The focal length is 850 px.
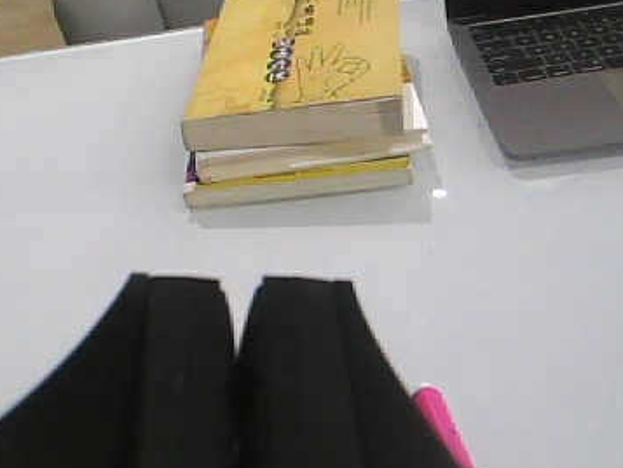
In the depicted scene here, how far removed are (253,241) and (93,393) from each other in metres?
0.465

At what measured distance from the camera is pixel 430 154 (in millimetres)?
600

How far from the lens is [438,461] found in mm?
82

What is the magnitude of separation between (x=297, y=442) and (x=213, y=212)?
0.503 meters

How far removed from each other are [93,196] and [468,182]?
264 millimetres

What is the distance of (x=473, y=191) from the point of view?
1.844 feet

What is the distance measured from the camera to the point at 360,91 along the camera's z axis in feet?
1.784

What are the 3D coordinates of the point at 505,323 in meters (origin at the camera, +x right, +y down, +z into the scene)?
(0.101, 0.046, 0.469)

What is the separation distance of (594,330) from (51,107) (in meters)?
0.485

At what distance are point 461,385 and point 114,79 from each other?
1.491ft

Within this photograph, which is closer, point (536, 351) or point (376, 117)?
point (536, 351)

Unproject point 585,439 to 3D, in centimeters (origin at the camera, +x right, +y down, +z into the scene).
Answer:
(12.2, 9.1, 41.0)

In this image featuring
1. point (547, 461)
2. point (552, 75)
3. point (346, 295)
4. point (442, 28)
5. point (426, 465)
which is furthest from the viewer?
point (442, 28)

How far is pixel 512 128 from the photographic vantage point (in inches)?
23.52

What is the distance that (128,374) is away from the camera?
0.294 feet

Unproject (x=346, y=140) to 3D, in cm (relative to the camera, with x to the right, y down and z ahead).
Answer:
(2.3, -6.1, 56.0)

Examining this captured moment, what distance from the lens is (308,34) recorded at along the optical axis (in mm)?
624

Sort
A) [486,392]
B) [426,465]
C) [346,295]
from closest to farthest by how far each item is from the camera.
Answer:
[426,465] < [346,295] < [486,392]

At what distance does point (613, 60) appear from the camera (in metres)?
0.649

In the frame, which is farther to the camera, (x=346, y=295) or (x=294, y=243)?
(x=294, y=243)

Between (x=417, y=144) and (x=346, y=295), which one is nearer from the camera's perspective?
(x=346, y=295)

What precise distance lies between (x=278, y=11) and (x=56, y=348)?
12.71 inches

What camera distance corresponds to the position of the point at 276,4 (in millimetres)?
680
